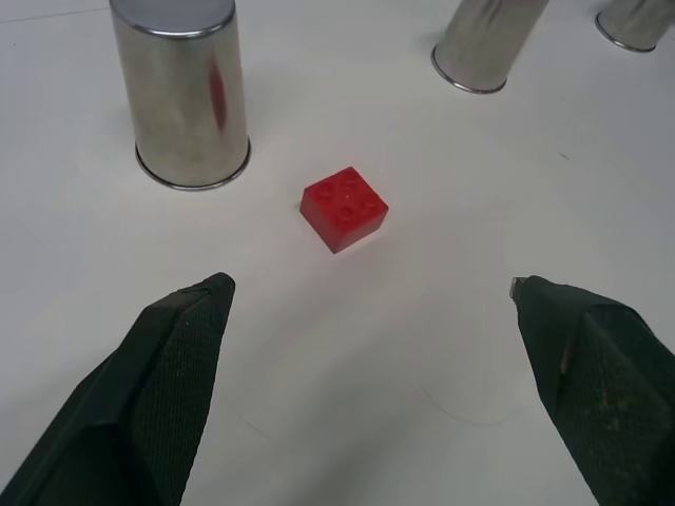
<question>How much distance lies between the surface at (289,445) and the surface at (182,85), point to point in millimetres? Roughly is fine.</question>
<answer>155 millimeters.</answer>
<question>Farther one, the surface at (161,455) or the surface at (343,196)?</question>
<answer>The surface at (343,196).</answer>
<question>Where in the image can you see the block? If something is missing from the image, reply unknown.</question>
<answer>(344,209)</answer>
